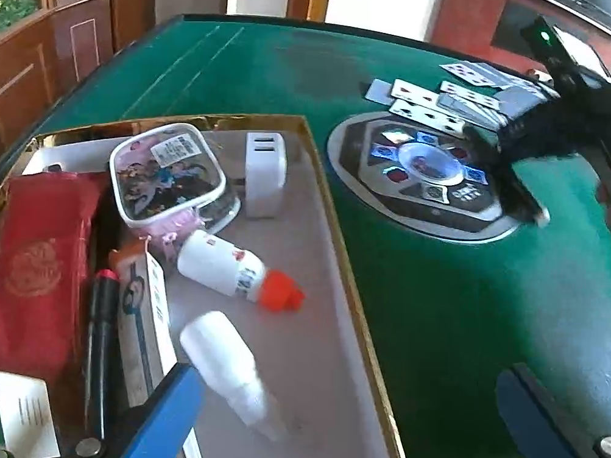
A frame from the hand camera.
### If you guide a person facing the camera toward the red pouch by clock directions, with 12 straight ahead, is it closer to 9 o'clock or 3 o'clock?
3 o'clock

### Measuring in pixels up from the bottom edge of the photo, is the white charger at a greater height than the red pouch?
Yes

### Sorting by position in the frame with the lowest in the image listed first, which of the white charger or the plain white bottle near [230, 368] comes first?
The plain white bottle

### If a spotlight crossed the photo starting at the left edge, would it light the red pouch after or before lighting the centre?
Before

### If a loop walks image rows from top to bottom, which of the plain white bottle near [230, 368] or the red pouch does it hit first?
The red pouch

